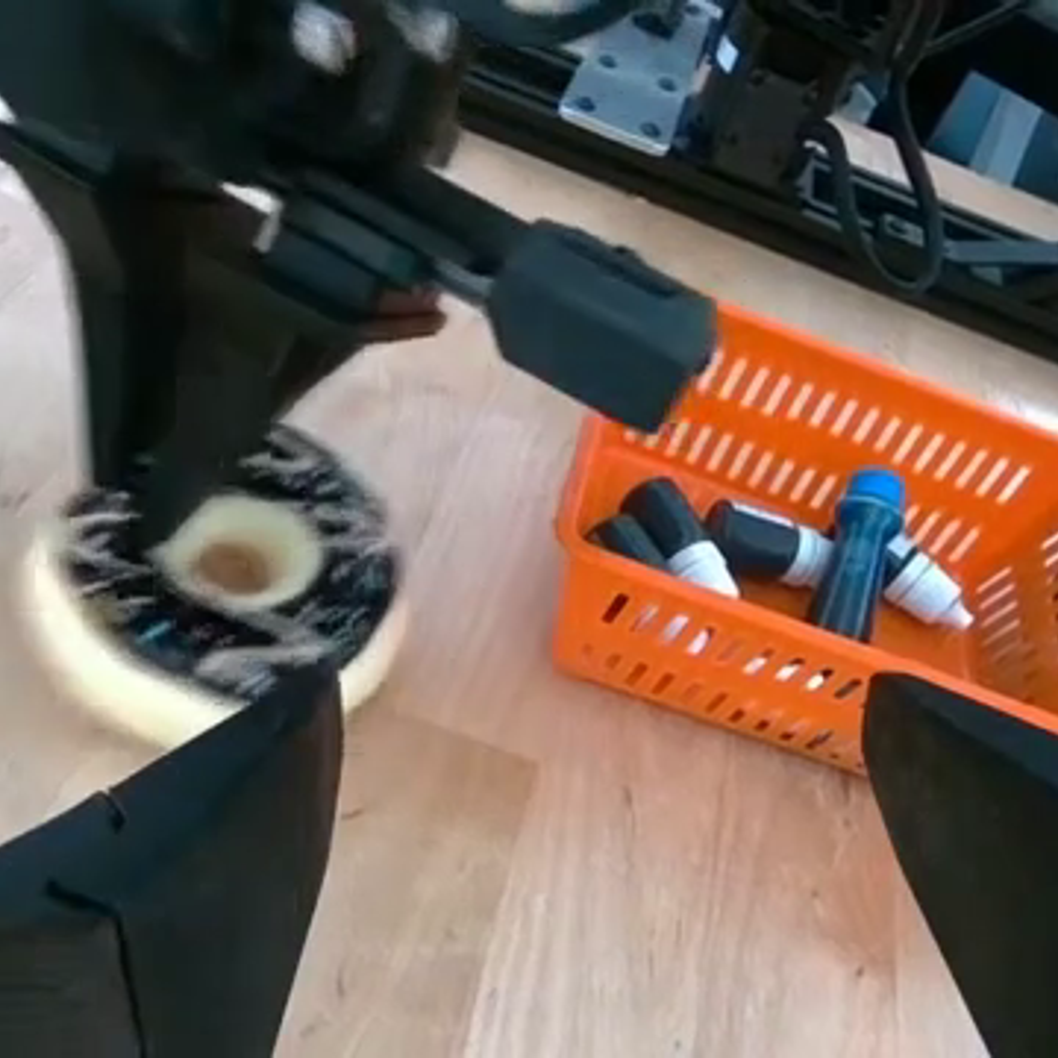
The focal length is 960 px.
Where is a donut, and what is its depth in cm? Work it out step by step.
Position in the image: (174, 627)
Edges: (42, 657), (392, 543)
Size in pixels = sqrt((392 - 42)^2 + (657 - 543)^2) = 368 px
Actual size: about 7.7 cm
Depth = focal length * actual size / size in pixels = 960 * 7.7 / 368 = 20.1 cm
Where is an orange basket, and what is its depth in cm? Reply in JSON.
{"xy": [794, 412], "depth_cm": 28.5}
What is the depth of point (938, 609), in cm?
28.1
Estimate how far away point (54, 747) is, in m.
0.200
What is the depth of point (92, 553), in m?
0.192
